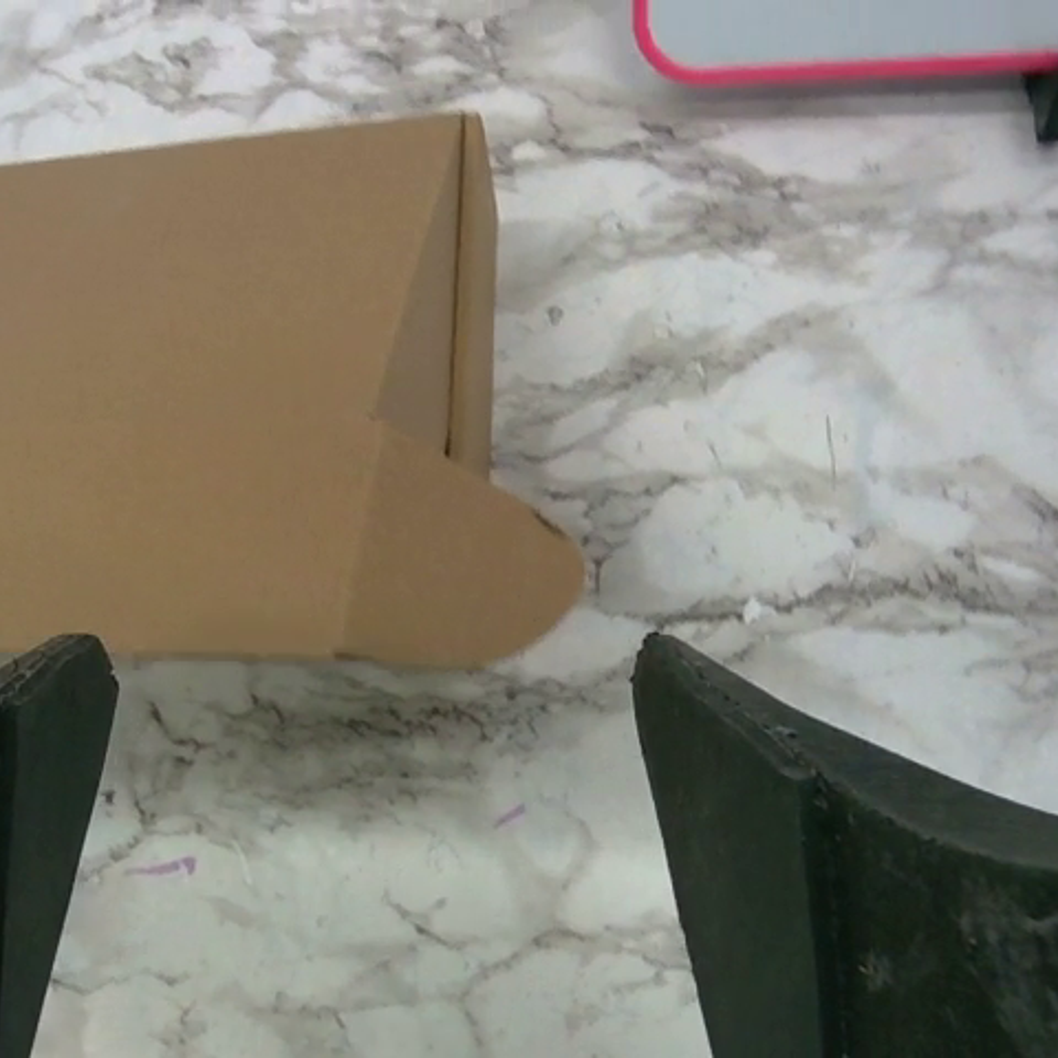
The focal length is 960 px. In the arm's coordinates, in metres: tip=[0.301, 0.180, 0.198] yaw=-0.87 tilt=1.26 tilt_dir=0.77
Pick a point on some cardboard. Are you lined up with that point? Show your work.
Cardboard: pixel (82, 391)
Spot straight below the gripper: (511, 790)
Gap right in the picture ≈ -0.084 m
Gap up in the picture ≈ 0.081 m
Picture right, in the arm's axes = (cos(yaw), sin(yaw)) = (cos(-0.87), sin(-0.87)) = (0.645, -0.764)
Picture up, in the arm's axes = (-sin(yaw), cos(yaw)) = (0.764, 0.645)
Move = gap right × picture right + gap up × picture up = -0.084 × (0.645, -0.764) + 0.081 × (0.764, 0.645) = (0.008, 0.116) m
Target = tip + move = (0.301, 0.180) + (0.008, 0.116) = (0.309, 0.296) m
Length of the move = √(0.008² + 0.116²) = 0.116 m
Lined up (within 0.02 m)? 0.116 ≥ 0.02, so no
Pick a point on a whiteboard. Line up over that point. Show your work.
Whiteboard: pixel (880, 49)
Spot straight below the gripper: (511, 790)
Gap right in the picture ≈ 0.151 m
Gap up in the picture ≈ 0.248 m
Picture right, in the arm's axes = (cos(yaw), sin(yaw)) = (cos(-0.87), sin(-0.87)) = (0.645, -0.764)
Picture up, in the arm's axes = (-sin(yaw), cos(yaw)) = (0.764, 0.645)
Move = gap right × picture right + gap up × picture up = 0.151 × (0.645, -0.764) + 0.248 × (0.764, 0.645) = (0.287, 0.045) m
Target = tip + move = (0.301, 0.180) + (0.287, 0.045) = (0.588, 0.225) m
Length of the move = √(0.287² + 0.045²) = 0.291 m
Already lined up (within 0.02 m)? 0.291 ≥ 0.02, so no
